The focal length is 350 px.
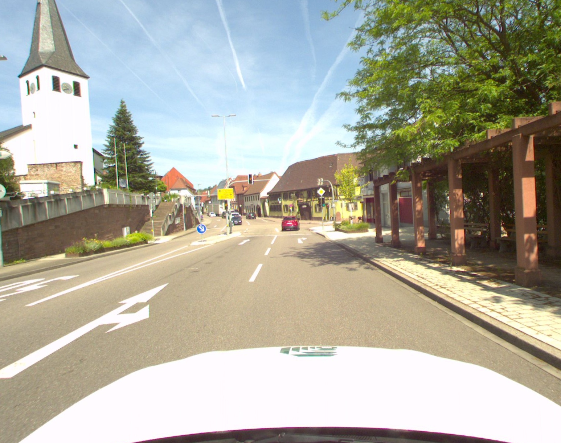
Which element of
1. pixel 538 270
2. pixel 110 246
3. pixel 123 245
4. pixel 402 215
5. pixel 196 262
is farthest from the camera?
pixel 402 215

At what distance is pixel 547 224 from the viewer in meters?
8.99

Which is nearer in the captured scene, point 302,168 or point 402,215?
point 402,215

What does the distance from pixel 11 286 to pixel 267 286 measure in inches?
277

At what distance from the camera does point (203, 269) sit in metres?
10.7

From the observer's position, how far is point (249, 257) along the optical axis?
536 inches

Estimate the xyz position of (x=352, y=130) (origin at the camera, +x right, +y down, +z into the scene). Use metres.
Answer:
(2.19, -2.70, 10.39)

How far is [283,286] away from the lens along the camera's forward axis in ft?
25.0

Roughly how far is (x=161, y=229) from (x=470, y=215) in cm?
3430

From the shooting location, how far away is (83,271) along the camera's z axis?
1244 centimetres

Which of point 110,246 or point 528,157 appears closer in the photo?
point 528,157

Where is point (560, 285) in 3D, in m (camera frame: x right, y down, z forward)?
(4.90, 1.11, 5.85)

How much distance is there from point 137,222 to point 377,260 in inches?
1413

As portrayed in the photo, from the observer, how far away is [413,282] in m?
7.30

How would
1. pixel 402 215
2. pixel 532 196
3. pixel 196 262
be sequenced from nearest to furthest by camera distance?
1. pixel 532 196
2. pixel 196 262
3. pixel 402 215

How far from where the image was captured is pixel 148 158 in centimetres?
5574

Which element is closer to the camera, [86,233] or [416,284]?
[416,284]

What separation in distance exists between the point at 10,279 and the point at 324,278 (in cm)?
1012

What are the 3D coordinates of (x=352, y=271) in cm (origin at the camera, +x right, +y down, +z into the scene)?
(198, 134, 943)

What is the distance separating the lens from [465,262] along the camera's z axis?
8959 millimetres

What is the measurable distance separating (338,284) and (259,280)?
1961 mm

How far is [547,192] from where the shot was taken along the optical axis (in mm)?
8724

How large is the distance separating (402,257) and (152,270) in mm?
7606
